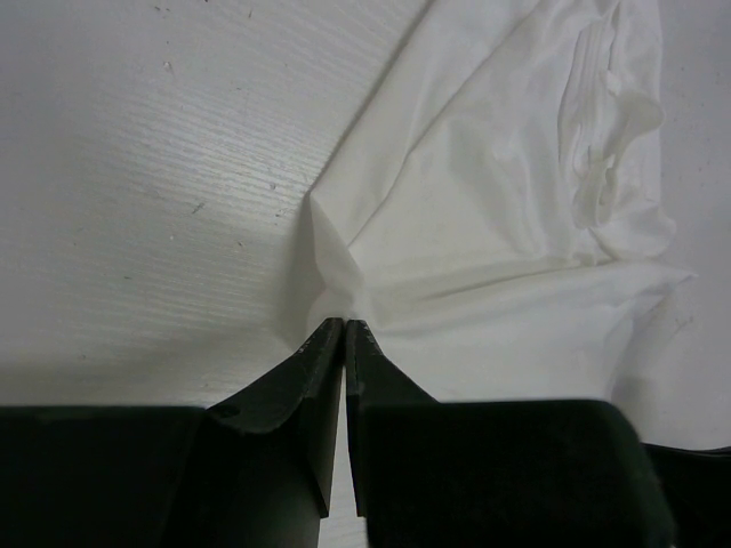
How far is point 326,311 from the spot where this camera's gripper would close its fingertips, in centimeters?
3.5

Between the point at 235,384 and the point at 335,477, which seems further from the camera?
the point at 335,477

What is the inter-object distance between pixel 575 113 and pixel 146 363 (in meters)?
0.267

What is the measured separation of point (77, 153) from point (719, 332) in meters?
0.589

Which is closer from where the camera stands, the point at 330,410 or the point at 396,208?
the point at 330,410

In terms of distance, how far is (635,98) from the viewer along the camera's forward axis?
11.83 inches

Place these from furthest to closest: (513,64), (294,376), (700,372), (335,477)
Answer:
(700,372) > (513,64) > (335,477) > (294,376)

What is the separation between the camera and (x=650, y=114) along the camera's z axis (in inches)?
12.20

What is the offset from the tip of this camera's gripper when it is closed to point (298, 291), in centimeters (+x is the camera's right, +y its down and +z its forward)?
(-1.8, -1.2, 2.7)

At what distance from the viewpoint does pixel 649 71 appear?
0.307m

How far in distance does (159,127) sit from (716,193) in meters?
0.498

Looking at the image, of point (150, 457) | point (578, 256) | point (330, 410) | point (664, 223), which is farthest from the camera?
point (664, 223)

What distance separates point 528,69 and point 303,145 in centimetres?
14.3

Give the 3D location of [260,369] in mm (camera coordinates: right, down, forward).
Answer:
(-37, 34, 171)

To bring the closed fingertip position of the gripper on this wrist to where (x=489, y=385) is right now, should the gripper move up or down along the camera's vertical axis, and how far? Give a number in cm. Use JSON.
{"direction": "down", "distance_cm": 4.3}

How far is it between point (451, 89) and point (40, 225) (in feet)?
0.579

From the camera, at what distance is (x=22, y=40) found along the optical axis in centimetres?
12.0

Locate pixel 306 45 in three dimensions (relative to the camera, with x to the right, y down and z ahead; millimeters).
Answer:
(-19, -89, 167)

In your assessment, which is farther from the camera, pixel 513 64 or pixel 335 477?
pixel 513 64

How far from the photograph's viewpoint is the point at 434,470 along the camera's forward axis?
0.101 feet

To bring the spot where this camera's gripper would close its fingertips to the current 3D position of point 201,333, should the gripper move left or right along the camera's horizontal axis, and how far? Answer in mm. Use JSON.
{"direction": "left", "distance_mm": 50}

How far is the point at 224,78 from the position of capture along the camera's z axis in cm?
15.1

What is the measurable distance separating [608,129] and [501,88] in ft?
0.363

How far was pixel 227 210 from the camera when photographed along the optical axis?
15.7cm

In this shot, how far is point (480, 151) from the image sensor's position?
220mm

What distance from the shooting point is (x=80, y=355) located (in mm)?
136

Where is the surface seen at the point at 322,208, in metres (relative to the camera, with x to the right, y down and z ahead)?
(-0.014, -0.029, 0.177)
